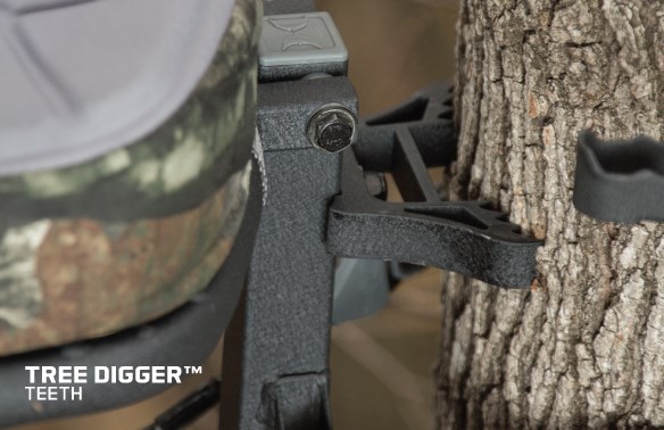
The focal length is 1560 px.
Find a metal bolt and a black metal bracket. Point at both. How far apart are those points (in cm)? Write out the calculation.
Metal bolt: pixel (332, 127), depth ≈ 54.0 cm
Black metal bracket: pixel (423, 205), depth ≈ 57.7 cm
Difference across the image ≈ 4.3 cm
Depth difference = 57.7 - 54.0 = 3.7 cm
Total distance = √(difference across the image² + depth difference²) = √(4.3² + 3.7²) = 5.7 cm
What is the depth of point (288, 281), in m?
0.584
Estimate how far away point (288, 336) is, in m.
0.594
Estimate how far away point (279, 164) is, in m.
0.554
